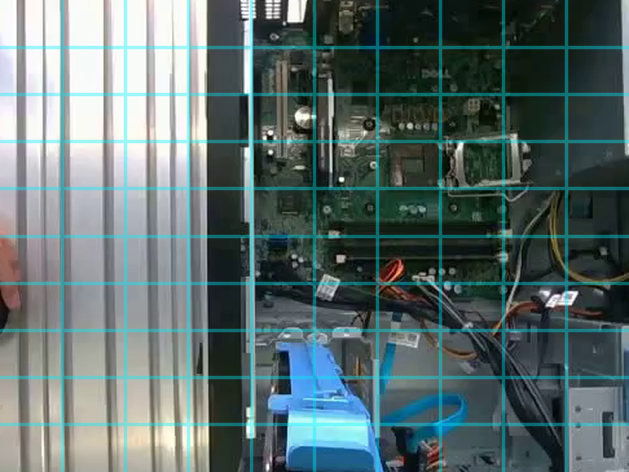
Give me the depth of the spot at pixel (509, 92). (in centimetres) ~48.6 cm
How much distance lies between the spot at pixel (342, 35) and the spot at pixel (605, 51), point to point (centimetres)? ~21.1 cm
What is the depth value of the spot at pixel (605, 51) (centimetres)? ~36.0 cm
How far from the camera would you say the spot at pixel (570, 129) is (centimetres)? ~39.6 cm
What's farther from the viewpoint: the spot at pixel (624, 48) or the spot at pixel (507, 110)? The spot at pixel (507, 110)
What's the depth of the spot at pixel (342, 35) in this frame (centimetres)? ~47.4 cm
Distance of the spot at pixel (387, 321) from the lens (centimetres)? ~46.5 cm
